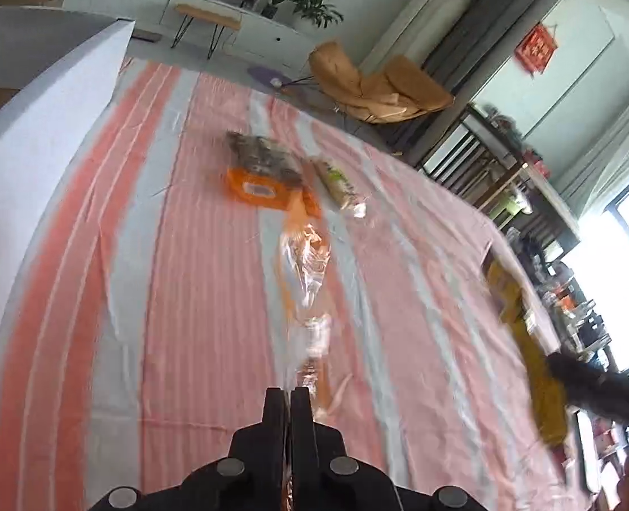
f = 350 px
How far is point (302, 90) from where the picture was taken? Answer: about 223.7 cm
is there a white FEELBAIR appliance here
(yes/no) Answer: no
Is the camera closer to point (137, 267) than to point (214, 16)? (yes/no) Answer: yes
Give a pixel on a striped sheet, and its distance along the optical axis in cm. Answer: (197, 316), 20.8 cm
